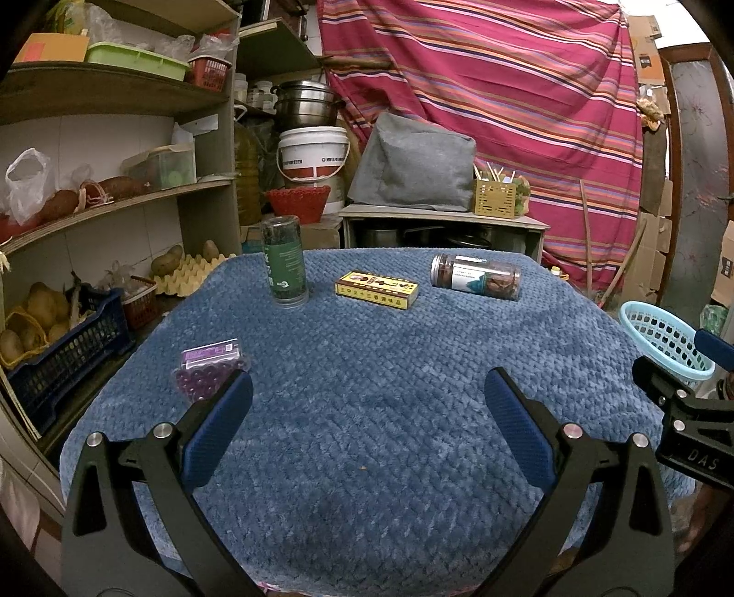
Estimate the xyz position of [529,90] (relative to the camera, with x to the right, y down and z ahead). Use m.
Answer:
(0.776, -0.965, 0.930)

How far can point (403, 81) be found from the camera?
1.020 meters

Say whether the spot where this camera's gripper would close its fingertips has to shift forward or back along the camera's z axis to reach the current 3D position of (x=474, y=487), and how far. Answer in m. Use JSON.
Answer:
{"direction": "forward", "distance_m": 0.019}

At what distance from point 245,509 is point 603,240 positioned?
1853 mm

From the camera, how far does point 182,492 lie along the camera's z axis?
4.2 centimetres

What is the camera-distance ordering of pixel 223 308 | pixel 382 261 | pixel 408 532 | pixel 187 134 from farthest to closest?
pixel 187 134, pixel 382 261, pixel 223 308, pixel 408 532

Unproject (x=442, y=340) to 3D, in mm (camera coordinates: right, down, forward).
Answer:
(88, 56, 321)

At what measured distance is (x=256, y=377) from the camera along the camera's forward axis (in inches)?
10.29

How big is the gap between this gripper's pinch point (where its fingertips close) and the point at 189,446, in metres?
0.087

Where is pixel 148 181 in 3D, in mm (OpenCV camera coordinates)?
(-569, -290, 532)

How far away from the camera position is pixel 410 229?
1.088 meters

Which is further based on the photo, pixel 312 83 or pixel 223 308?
pixel 312 83

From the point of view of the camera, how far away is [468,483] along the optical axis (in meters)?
0.154

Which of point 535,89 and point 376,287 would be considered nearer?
point 376,287

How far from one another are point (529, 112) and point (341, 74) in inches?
36.42

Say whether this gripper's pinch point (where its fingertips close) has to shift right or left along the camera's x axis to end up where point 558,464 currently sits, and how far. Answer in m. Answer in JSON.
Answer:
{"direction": "right", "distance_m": 0.051}

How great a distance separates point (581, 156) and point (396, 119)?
1.042m

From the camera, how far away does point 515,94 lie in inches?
37.89

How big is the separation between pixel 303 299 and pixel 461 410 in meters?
0.277

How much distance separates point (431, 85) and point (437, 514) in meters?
1.420

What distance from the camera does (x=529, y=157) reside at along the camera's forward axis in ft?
3.601

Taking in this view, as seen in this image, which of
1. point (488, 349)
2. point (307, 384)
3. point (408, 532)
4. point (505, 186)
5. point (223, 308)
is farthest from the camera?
point (505, 186)

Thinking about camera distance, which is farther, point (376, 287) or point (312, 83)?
point (312, 83)

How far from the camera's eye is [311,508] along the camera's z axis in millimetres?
142

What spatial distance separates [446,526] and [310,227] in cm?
84.5

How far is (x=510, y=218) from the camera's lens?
35.16 inches

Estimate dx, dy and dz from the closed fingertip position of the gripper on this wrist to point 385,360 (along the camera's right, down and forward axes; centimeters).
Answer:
(2.0, 3.6, 16.1)
